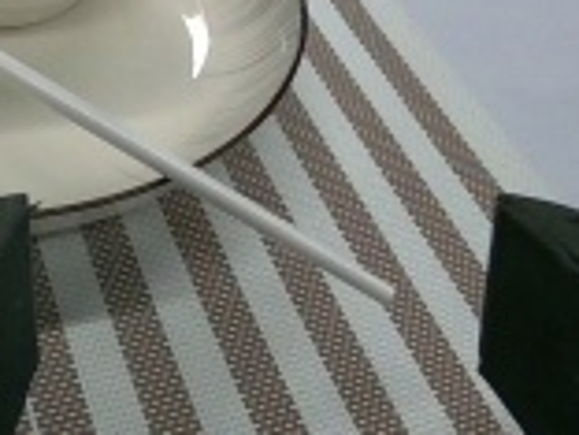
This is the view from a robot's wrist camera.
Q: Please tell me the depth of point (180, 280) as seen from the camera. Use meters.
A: I'd estimate 0.20 m.
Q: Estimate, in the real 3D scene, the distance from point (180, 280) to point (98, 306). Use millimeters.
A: The distance is about 22 mm.
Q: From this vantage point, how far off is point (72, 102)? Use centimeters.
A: 18 cm, roughly.
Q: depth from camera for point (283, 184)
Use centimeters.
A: That's 23 cm.
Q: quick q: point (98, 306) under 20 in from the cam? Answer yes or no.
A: Yes.
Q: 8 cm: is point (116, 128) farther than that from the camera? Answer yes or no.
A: Yes.
